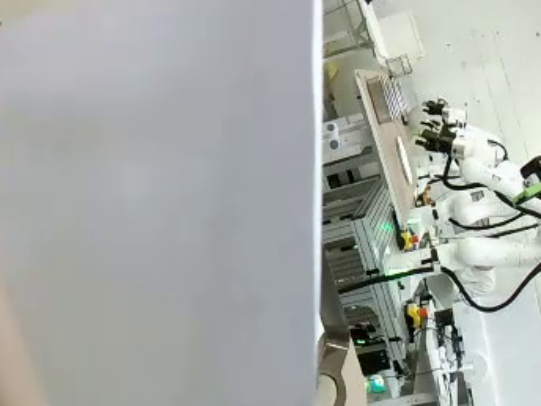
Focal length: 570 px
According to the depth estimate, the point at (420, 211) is two hundred eighty-six centimetres from the camera.
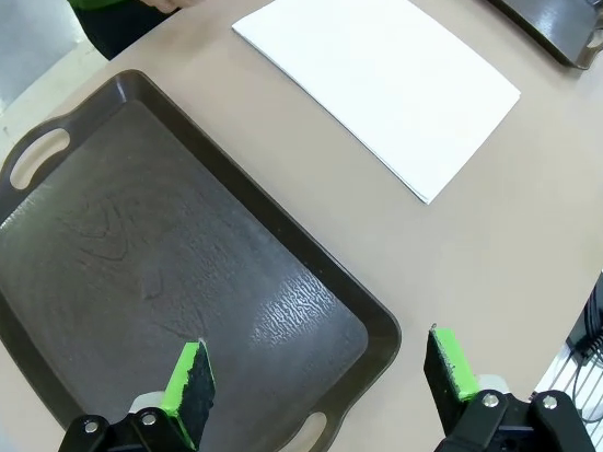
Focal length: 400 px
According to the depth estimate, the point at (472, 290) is thirty-seven centimetres from the camera.
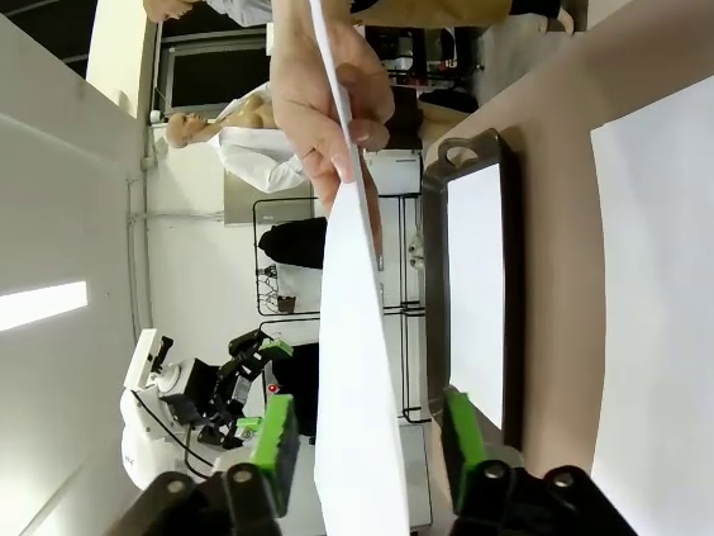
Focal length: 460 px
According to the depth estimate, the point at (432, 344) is seventy centimetres from the camera.
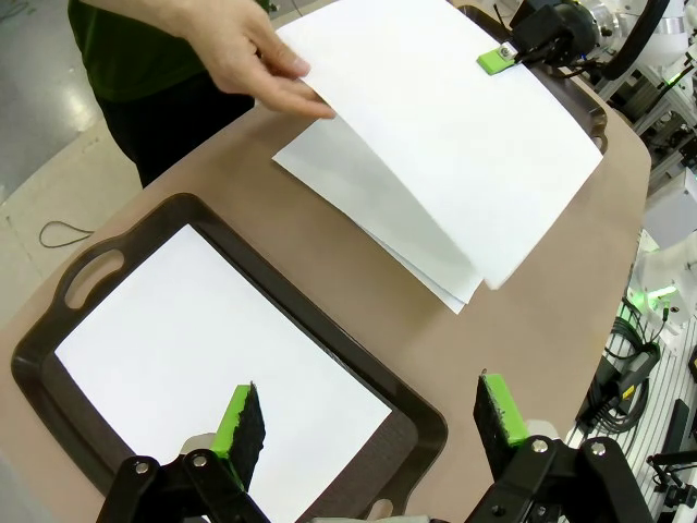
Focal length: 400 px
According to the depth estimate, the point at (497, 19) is seventy-one centimetres from the camera.
